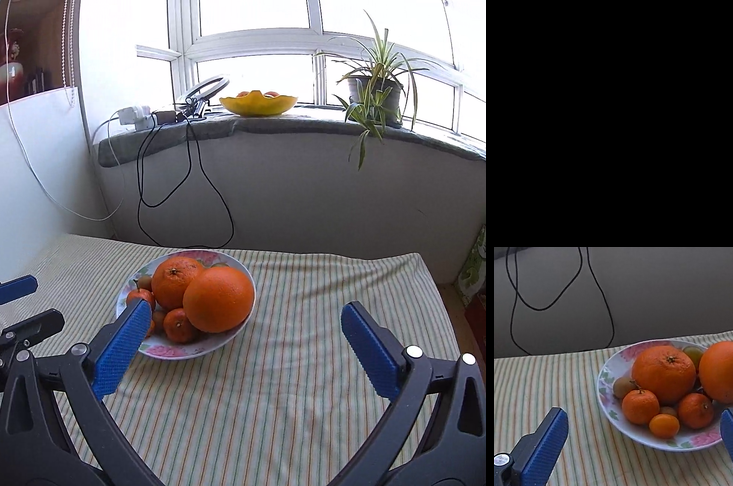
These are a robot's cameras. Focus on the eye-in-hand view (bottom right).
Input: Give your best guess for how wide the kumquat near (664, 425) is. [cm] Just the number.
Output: 2.7
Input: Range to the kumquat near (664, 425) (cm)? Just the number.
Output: 21.8
